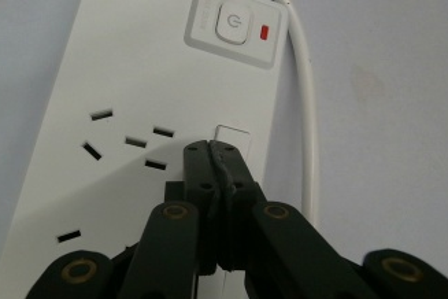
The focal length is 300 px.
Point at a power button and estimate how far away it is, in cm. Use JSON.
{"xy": [234, 14], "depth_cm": 12.3}
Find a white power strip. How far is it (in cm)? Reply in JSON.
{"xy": [165, 85], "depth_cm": 11.6}
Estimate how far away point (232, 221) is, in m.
0.077
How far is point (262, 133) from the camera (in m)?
0.120
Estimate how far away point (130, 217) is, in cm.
10.6
